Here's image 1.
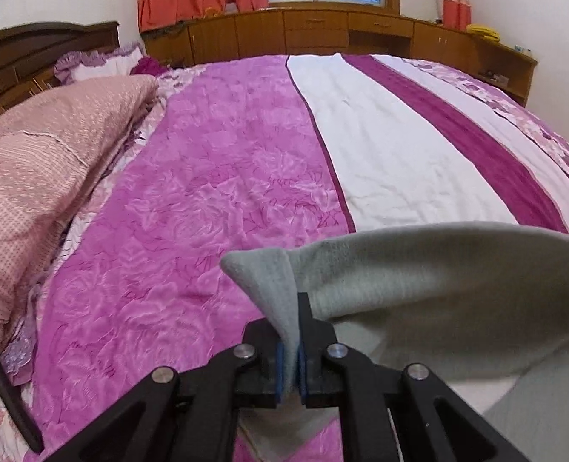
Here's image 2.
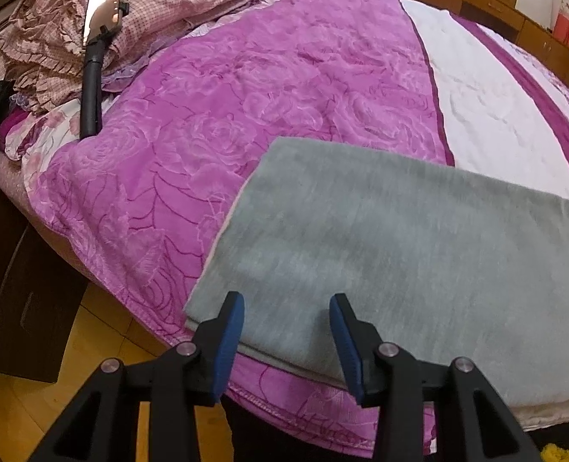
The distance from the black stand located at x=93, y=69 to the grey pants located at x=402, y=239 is 15.3 inches.
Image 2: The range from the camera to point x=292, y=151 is 6.8 inches.
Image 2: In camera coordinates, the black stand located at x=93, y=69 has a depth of 8.6 inches.
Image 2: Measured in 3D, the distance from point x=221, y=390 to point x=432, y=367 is 2.7 inches.
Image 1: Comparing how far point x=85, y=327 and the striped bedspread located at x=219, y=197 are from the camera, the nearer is point x=85, y=327.
